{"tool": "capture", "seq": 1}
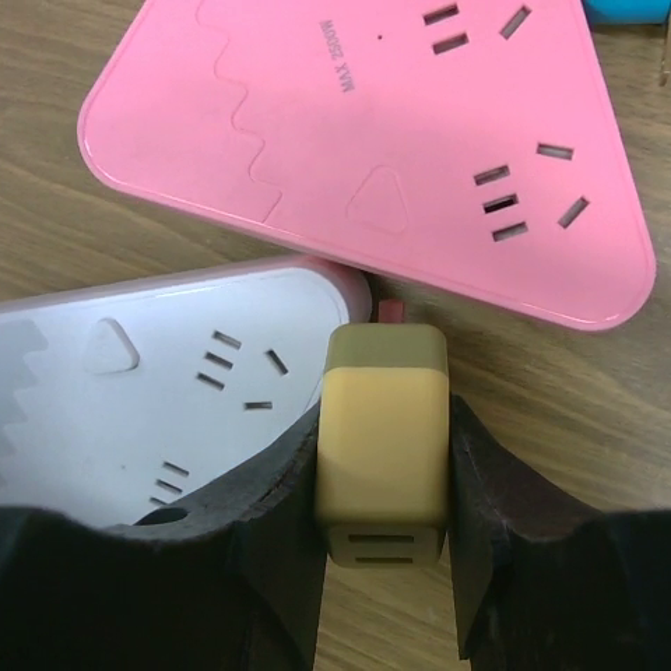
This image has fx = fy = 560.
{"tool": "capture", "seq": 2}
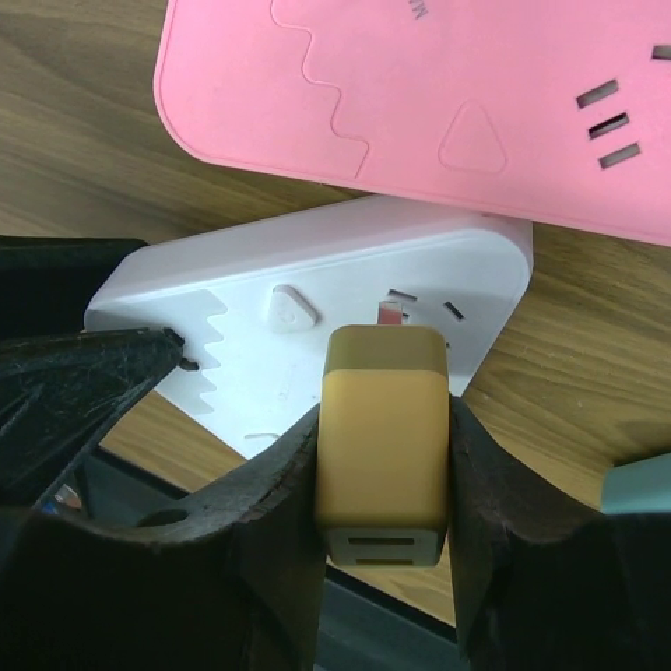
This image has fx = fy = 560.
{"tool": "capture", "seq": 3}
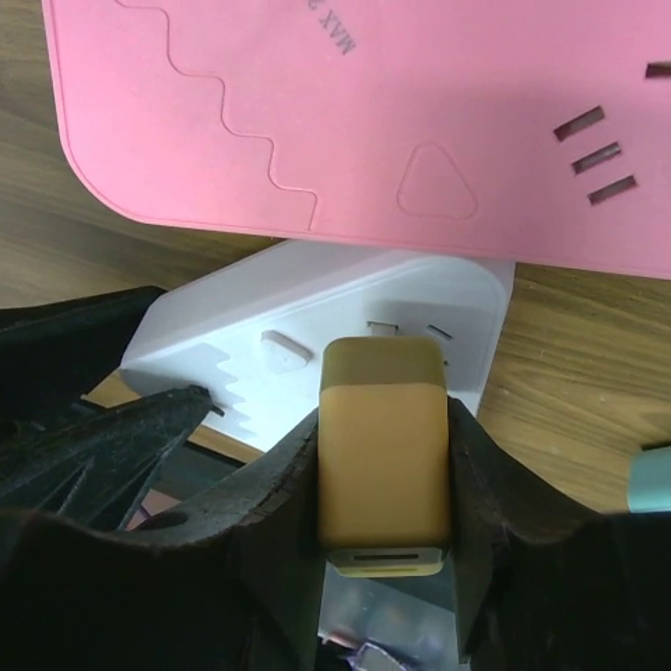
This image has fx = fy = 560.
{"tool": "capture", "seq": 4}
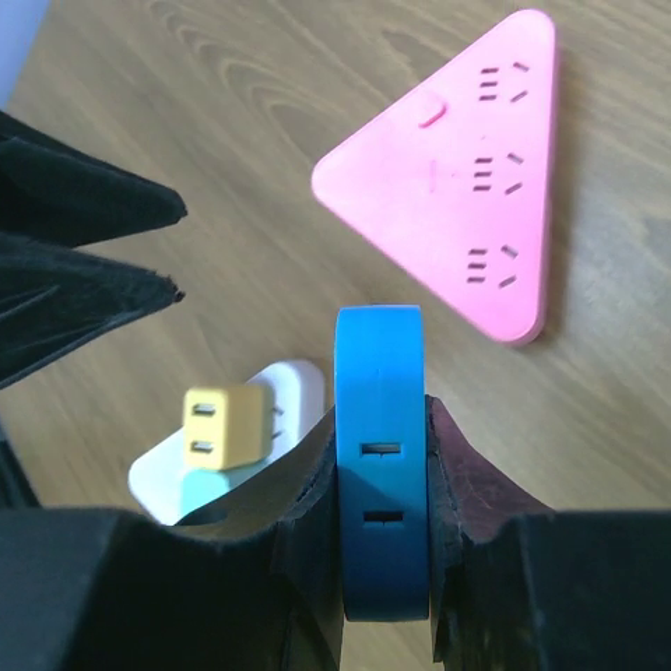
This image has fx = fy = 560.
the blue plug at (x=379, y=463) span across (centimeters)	1.6
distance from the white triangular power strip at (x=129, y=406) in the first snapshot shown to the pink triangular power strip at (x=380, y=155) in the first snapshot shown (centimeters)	9.3
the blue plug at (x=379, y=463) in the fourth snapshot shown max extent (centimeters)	5.8
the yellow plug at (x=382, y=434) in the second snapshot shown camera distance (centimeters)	10.9
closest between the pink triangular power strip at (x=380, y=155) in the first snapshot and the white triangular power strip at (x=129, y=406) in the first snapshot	pink triangular power strip
